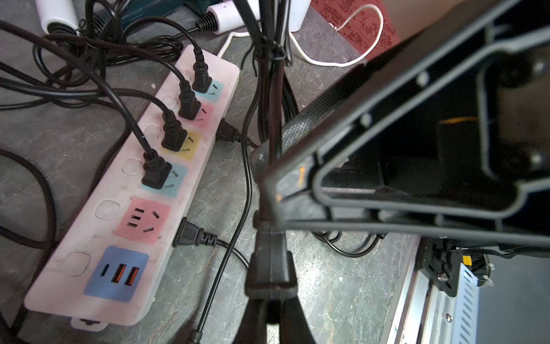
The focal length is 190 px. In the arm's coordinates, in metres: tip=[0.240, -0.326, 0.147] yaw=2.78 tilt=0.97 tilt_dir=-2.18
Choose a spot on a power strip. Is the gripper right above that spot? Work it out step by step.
Power strip: at (98, 281)
Where the gripper would land: (232, 276)
Error right in the picture ~ -0.109 m
Error up in the picture ~ -0.002 m
Picture right, in the arm's axes = (cos(yaw), sin(yaw)) = (cos(2.78), sin(2.78)) = (-0.935, 0.354)
Picture up, in the arm's axes = (-sin(yaw), cos(yaw)) = (-0.354, -0.935)
Move = error right * picture right + error up * picture up = -0.109 * (-0.935, 0.354) + (-0.002) * (-0.354, -0.935) = (0.103, -0.037) m
Goal = tip + move = (0.240, -0.326) + (0.103, -0.037) = (0.343, -0.363) m
Length of the move = sqrt(0.103**2 + (-0.037)**2) = 0.109 m
Lined up (within 0.02 m)? 0.109 >= 0.02, so no
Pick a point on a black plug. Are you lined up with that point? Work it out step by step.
Black plug: at (174, 133)
Where the gripper would land: (232, 276)
Error right in the picture ~ -0.076 m
Error up in the picture ~ 0.122 m
Picture right, in the arm's axes = (cos(yaw), sin(yaw)) = (cos(2.78), sin(2.78)) = (-0.935, 0.354)
Picture up, in the arm's axes = (-sin(yaw), cos(yaw)) = (-0.354, -0.935)
Move = error right * picture right + error up * picture up = -0.076 * (-0.935, 0.354) + 0.122 * (-0.354, -0.935) = (0.028, -0.141) m
Goal = tip + move = (0.240, -0.326) + (0.028, -0.141) = (0.268, -0.467) m
Length of the move = sqrt(0.028**2 + (-0.141)**2) = 0.144 m
Lined up (within 0.02 m)? 0.144 >= 0.02, so no
